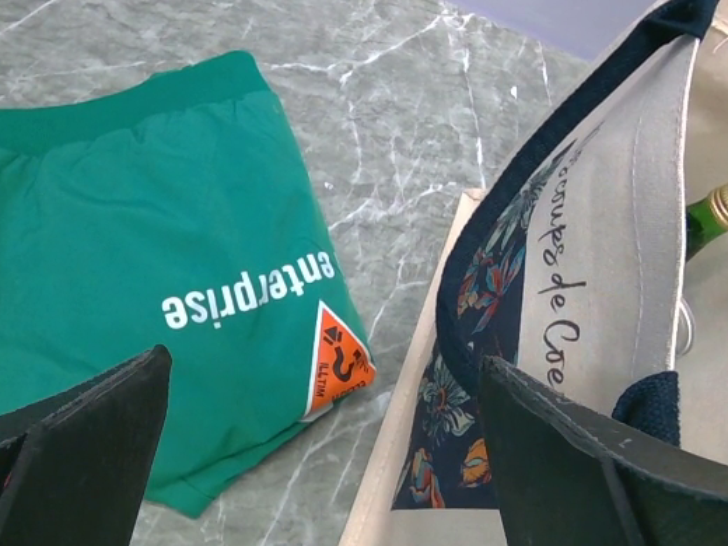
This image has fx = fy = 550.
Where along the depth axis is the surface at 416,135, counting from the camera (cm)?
51.1
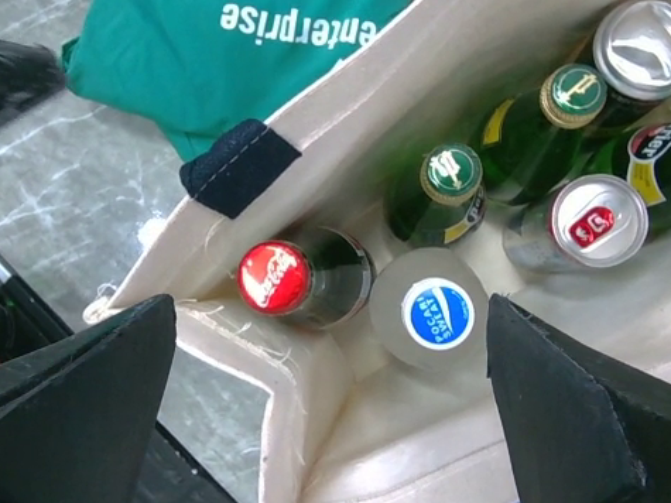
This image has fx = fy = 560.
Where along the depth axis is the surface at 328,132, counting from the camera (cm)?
21.9
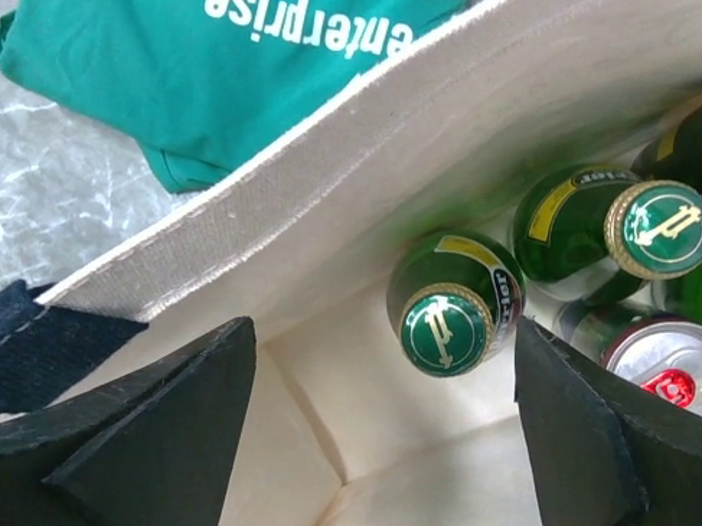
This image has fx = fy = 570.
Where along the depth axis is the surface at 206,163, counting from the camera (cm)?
35.0
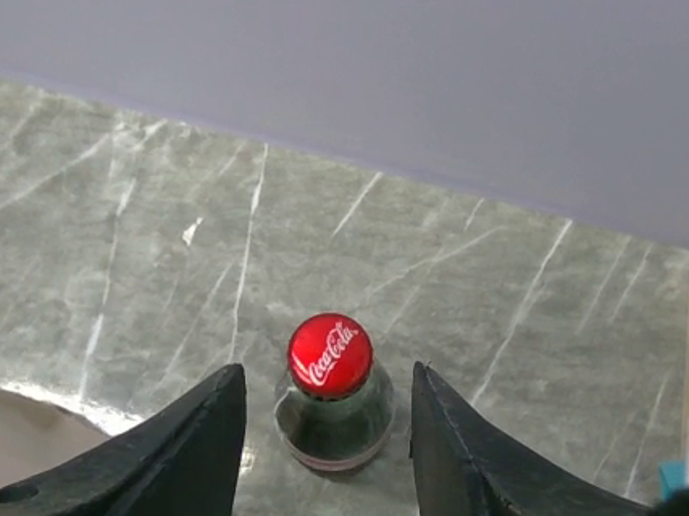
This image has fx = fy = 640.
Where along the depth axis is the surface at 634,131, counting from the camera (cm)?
39.0
